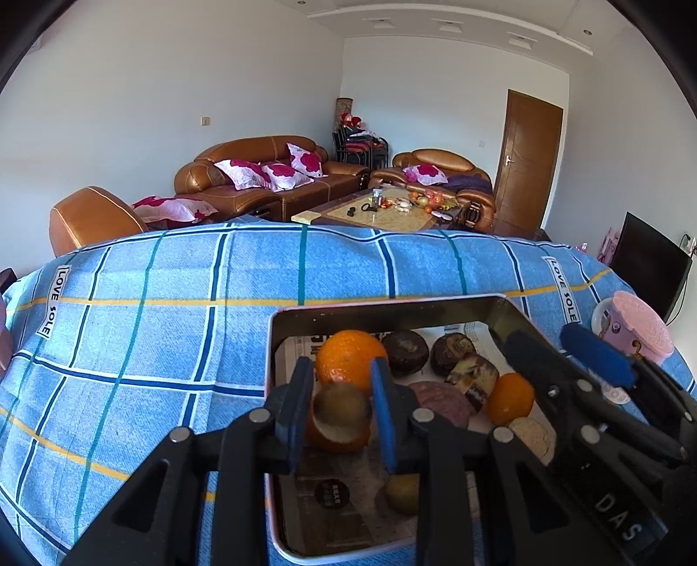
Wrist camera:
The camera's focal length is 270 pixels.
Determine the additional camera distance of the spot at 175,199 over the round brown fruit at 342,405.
1011 mm
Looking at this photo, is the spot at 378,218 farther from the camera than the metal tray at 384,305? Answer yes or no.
yes
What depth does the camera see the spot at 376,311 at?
192 mm
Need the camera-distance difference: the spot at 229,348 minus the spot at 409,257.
-52 mm
